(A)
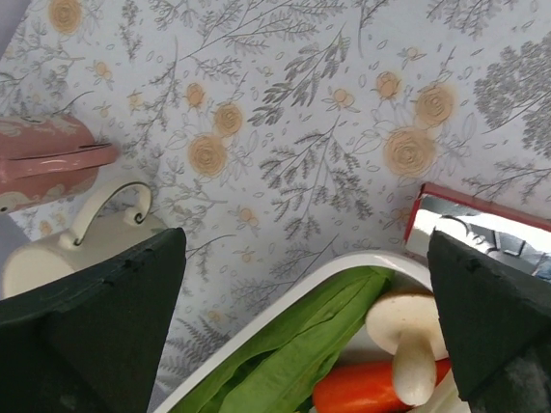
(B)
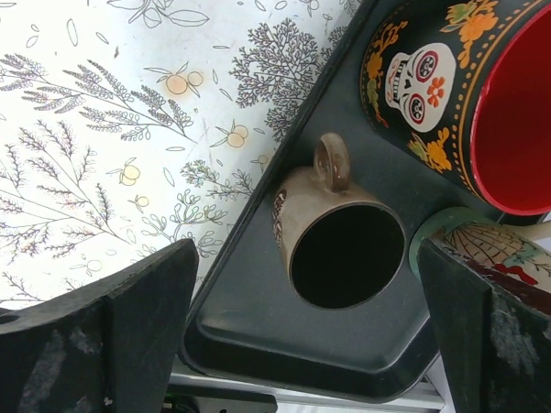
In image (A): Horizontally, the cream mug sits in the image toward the left.
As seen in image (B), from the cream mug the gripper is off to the left.
